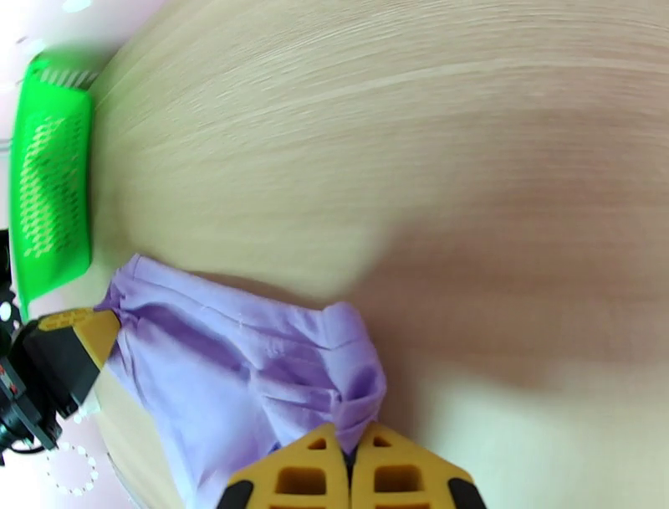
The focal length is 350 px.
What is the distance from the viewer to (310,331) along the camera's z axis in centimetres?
12.1

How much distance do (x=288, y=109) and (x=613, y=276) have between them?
0.117 meters

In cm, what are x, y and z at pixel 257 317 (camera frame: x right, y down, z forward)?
(-3.5, 2.1, 13.5)

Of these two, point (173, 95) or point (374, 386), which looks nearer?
point (374, 386)

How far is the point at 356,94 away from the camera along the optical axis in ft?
0.332

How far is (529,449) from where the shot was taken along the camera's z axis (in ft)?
0.283

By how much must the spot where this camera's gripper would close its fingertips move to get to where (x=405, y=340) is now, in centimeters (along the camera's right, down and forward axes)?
(1.6, -2.6, 1.6)

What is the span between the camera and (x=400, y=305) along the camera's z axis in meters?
0.105

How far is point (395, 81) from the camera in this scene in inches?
3.68

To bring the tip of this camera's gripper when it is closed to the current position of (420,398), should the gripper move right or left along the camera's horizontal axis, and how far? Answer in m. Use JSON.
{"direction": "right", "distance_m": 0.021}

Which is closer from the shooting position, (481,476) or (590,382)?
(590,382)

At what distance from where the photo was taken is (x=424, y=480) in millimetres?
61

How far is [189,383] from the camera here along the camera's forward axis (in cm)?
17.1

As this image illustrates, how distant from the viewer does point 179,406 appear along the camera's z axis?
18.6 cm

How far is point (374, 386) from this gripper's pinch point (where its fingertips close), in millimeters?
17

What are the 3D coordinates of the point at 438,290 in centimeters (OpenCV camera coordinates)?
(2.6, 0.7, 9.7)

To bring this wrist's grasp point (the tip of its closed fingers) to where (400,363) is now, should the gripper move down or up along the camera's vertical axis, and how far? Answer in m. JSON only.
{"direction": "up", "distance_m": 0.017}

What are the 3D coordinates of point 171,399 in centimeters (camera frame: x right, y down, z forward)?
(-11.1, 8.6, 18.9)

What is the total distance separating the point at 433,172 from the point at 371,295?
0.042 m

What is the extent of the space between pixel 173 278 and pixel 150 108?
110 mm

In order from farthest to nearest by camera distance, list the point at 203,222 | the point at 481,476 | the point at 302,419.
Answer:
the point at 203,222 > the point at 302,419 > the point at 481,476

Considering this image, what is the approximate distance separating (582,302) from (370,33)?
0.332 ft

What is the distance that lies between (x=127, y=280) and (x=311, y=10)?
200 millimetres

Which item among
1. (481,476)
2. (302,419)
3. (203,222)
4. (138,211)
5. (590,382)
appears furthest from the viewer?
(138,211)

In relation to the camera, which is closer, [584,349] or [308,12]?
[584,349]

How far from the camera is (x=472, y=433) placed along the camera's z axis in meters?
0.097
